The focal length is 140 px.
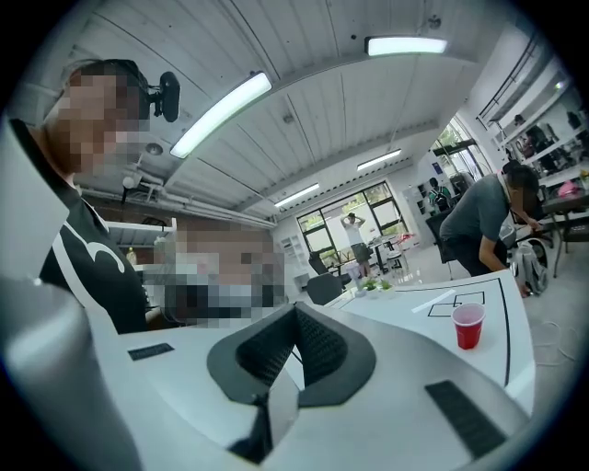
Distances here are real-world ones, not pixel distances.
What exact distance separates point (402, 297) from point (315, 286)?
4.029 feet

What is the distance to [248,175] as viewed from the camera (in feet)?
8.165

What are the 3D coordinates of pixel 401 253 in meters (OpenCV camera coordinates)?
(2.165, 0.352, 2.409)

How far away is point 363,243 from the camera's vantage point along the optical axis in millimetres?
3144

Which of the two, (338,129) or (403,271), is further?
(403,271)

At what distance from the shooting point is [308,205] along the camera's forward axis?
14.594 feet

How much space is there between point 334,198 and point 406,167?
264.0 centimetres

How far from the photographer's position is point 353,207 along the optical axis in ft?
13.560

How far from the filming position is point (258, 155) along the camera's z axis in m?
2.111

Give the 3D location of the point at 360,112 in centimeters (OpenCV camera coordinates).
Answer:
(106.8, -202.0, 170.4)

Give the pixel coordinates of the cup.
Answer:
(467, 325)

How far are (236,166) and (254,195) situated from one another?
1122mm

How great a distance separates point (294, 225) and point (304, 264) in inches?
50.83

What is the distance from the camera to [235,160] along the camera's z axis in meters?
2.016

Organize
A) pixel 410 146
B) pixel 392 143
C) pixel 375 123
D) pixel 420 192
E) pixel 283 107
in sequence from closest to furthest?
pixel 283 107 → pixel 375 123 → pixel 392 143 → pixel 410 146 → pixel 420 192

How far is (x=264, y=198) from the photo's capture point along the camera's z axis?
317.9 centimetres

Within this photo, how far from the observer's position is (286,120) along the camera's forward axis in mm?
1600

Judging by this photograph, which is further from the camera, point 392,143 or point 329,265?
point 329,265
